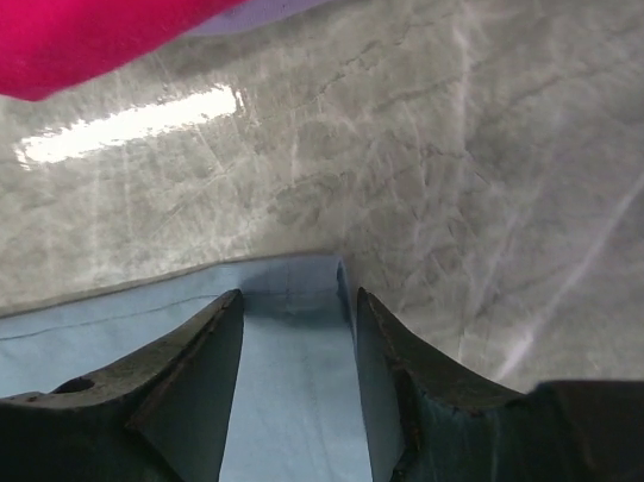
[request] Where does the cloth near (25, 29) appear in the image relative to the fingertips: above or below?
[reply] Above
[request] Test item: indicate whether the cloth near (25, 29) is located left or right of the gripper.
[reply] Left
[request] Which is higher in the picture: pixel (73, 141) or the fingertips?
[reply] Pixel (73, 141)
